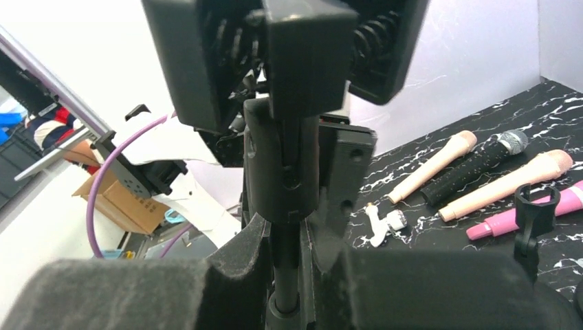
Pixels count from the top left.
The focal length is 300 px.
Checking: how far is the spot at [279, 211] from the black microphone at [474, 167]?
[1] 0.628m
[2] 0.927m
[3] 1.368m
1
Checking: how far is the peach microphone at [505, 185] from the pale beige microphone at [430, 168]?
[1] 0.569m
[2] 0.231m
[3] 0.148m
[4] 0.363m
3
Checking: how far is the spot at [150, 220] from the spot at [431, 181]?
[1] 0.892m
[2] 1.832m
1
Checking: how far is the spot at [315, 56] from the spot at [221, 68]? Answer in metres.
0.024m.
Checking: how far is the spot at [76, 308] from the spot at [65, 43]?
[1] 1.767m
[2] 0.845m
2
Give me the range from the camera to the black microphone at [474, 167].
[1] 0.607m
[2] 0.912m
1
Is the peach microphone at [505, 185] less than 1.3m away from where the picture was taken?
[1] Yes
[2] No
1
